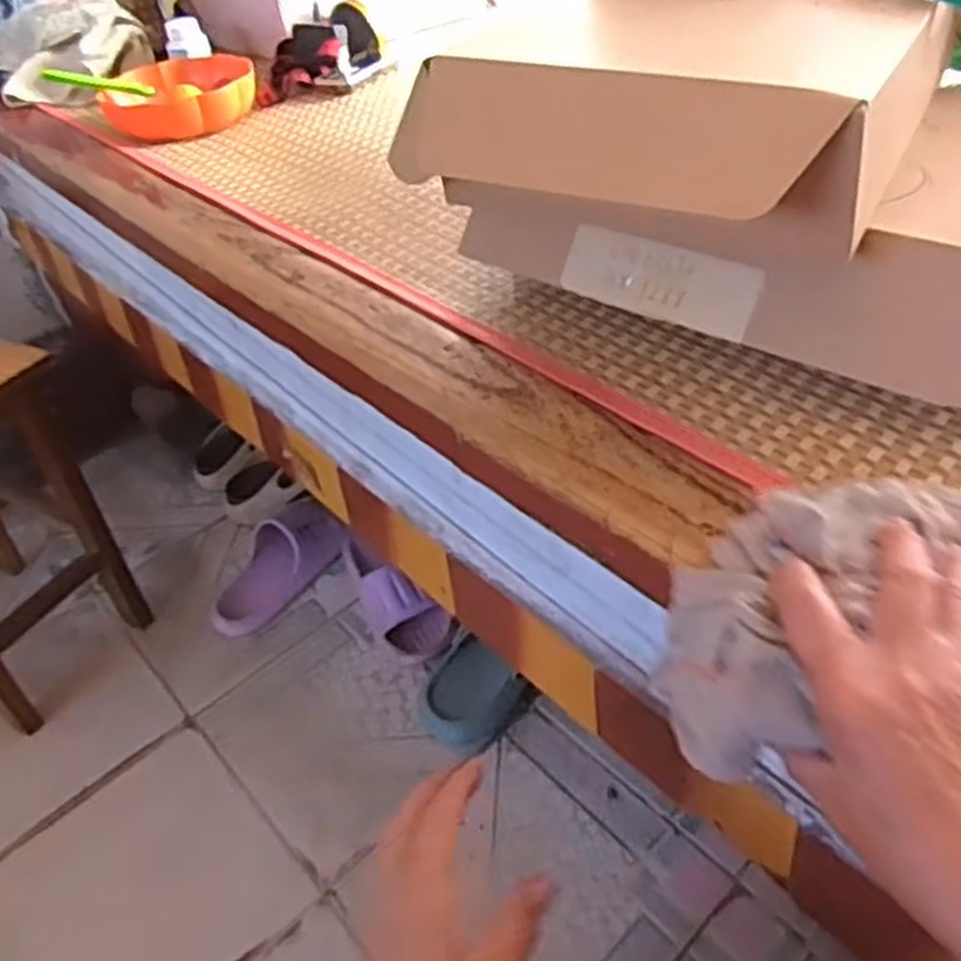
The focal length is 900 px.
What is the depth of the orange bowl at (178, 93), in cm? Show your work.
Edges: (98, 109), (256, 86)
Physical size ~ 19.4 cm
Size in pixels = sqrt((256 - 98)**2 + (109 - 86)**2) = 160 px
Distance from the camera = focal length * physical size / size in pixels = 900 * 19.4 / 160 = 109.1 cm
